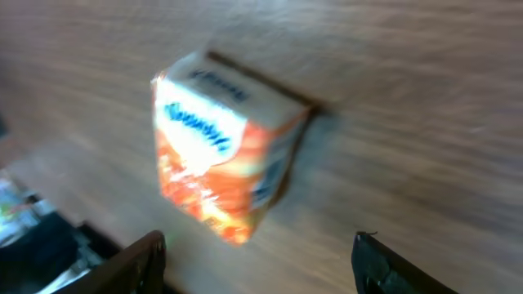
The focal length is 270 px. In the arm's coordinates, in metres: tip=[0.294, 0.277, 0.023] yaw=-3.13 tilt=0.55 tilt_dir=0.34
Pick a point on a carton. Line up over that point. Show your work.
Carton: pixel (225, 167)
Where the gripper would land: (298, 186)
Gap right in the picture ≈ -0.018 m
Gap up in the picture ≈ 0.024 m
Picture right, in the arm's axes = (cos(yaw), sin(yaw)) = (cos(-3.13), sin(-3.13)) = (-1.000, -0.012)
Picture up, in the arm's axes = (-sin(yaw), cos(yaw)) = (0.012, -1.000)
Move = gap right * picture right + gap up * picture up = -0.018 * (-1.000, -0.012) + 0.024 * (0.012, -1.000) = (0.018, -0.024) m
Target = tip + move = (0.294, 0.277) + (0.018, -0.024) = (0.312, 0.253) m
Length of the move = sqrt(0.018^2 + (-0.024)^2) = 0.030 m
Already lined up (within 0.02 m)? 0.030 >= 0.02, so no
